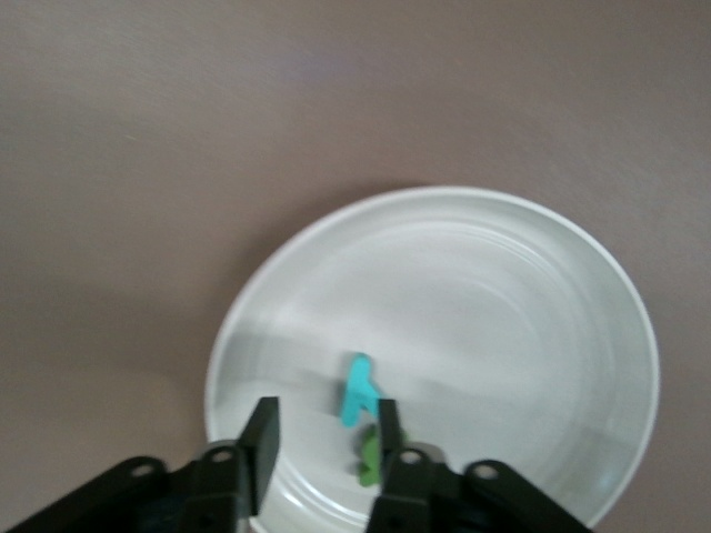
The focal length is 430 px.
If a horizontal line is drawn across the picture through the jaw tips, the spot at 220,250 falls above it.
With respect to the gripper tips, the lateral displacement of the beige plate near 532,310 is 91 millimeters right.
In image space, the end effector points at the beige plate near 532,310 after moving up.
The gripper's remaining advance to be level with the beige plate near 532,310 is 36 millimeters.
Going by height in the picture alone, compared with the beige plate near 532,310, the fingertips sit lower.
